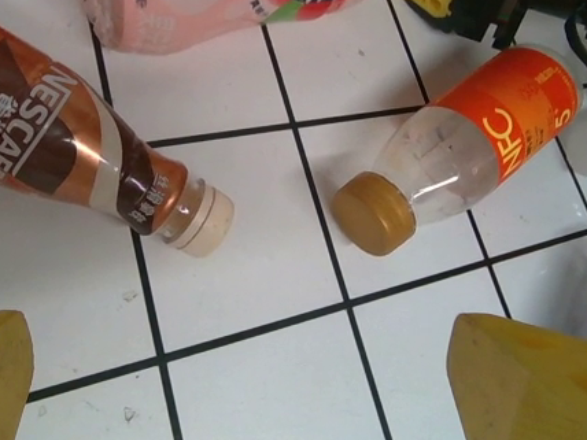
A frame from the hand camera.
If something is placed just left of the orange-labelled bottle near (x=482, y=132) in the picture, is it on the side of the orange-labelled bottle near (x=482, y=132) that faces the brown bottle near (x=3, y=118)? -> Yes.
If something were placed exactly halfway between the brown bottle near (x=3, y=118) and the orange-labelled bottle near (x=482, y=132), would it appear to the left of the brown bottle near (x=3, y=118)? -> No.
